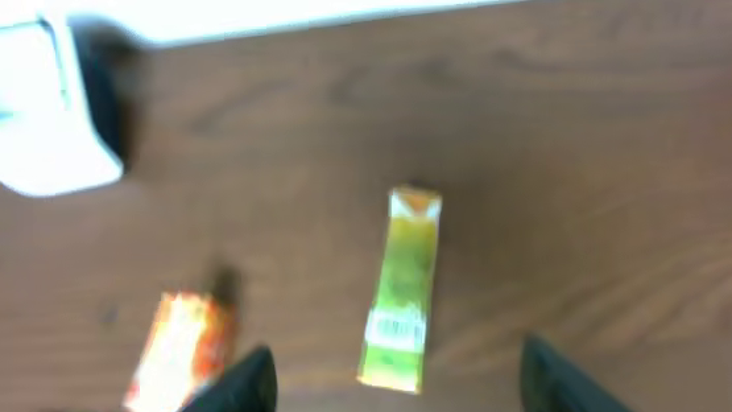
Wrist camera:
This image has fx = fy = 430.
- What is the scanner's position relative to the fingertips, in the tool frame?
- 0.282 m to the left; 0.012 m up; 0.261 m forward
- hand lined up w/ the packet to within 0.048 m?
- no
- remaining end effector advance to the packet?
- 0.168 m
